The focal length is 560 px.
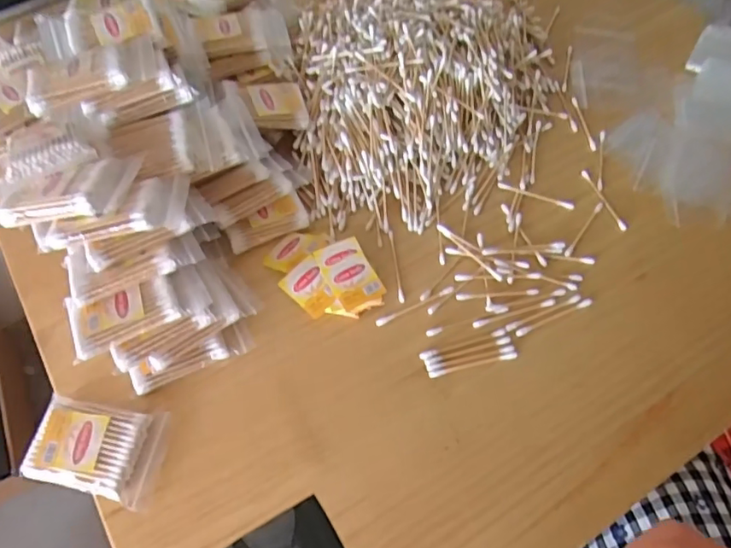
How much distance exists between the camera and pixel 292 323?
0.445m

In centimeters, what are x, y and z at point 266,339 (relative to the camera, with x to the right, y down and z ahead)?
(-7.8, 5.1, 43.6)

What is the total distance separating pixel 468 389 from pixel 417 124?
0.237m

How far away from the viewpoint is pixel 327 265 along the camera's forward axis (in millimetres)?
462

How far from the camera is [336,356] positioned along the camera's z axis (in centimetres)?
43.9

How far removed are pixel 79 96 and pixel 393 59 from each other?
10.53 inches

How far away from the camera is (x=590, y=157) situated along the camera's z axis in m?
0.559

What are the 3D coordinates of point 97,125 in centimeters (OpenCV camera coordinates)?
(-20.8, -11.6, 42.7)

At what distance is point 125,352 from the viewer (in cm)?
38.6

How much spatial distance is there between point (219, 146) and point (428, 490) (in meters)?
0.303

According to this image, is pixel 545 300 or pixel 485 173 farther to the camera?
pixel 485 173

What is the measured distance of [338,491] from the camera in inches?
15.34

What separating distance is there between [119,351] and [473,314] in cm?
27.2

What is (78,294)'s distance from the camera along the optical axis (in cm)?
37.7

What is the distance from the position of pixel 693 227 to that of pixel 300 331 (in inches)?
14.51

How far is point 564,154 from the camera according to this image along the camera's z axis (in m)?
0.560

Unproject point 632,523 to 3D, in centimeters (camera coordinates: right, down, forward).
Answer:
(19.1, 17.9, 40.5)

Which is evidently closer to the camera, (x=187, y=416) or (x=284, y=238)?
(x=187, y=416)

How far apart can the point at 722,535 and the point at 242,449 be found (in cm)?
33.3

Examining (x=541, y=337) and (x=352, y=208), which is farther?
(x=352, y=208)

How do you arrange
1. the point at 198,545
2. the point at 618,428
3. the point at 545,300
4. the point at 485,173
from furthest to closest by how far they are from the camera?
the point at 485,173
the point at 545,300
the point at 618,428
the point at 198,545

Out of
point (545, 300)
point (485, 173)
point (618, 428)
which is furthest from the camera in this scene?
point (485, 173)

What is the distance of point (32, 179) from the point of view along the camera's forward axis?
1.282 feet
